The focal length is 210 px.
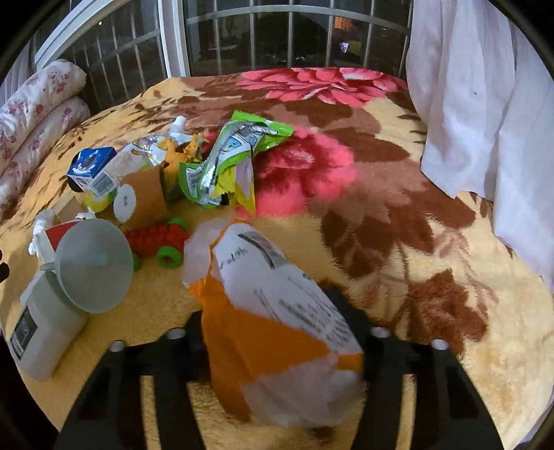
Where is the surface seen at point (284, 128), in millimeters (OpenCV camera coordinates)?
(6, -117, 201)

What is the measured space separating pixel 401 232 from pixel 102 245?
234mm

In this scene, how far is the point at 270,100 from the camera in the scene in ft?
1.03

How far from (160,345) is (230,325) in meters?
0.03

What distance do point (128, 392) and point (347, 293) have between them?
130 millimetres

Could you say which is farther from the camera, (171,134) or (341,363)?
(171,134)

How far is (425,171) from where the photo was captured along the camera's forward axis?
0.688ft

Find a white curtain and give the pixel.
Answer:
(485, 121)

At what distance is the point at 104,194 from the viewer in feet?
0.48

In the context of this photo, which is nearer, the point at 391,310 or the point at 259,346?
the point at 259,346

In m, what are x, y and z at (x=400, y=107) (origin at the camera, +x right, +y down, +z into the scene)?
(0.240, -0.262, 0.308)

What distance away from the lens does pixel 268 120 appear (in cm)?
20.7

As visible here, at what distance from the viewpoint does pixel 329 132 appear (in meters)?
0.25

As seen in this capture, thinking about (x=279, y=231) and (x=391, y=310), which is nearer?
(x=391, y=310)

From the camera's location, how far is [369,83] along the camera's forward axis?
0.35m

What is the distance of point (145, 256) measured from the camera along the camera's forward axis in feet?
0.48

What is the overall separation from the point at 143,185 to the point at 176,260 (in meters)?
0.07

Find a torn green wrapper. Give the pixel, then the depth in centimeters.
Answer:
(225,159), 14.8 centimeters

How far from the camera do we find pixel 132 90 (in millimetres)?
528
